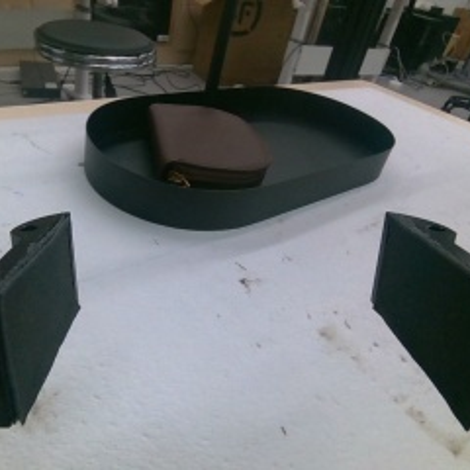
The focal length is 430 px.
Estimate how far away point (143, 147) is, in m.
0.351
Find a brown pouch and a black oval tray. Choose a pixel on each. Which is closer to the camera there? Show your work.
Brown pouch: at (212, 153), depth: about 30.0 cm
Black oval tray: at (329, 143), depth: about 43.3 cm
Compare the depths: 30.0 < 43.3
Answer: brown pouch
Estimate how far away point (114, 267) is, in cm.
23.2
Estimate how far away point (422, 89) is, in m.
3.185
